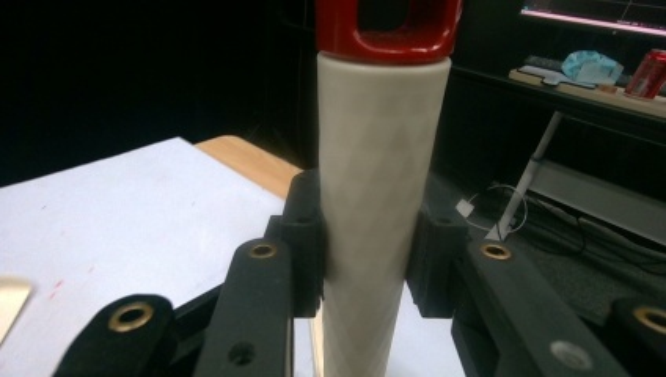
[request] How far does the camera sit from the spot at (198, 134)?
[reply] 123.9 cm
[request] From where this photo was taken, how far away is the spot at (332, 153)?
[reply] 7.2 cm
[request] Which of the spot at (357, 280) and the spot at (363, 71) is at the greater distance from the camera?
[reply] The spot at (357, 280)
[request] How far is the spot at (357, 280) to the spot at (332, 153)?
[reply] 3.4 cm
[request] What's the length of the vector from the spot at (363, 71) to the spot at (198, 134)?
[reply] 128.9 cm
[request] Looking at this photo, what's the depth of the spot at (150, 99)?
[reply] 102.8 cm
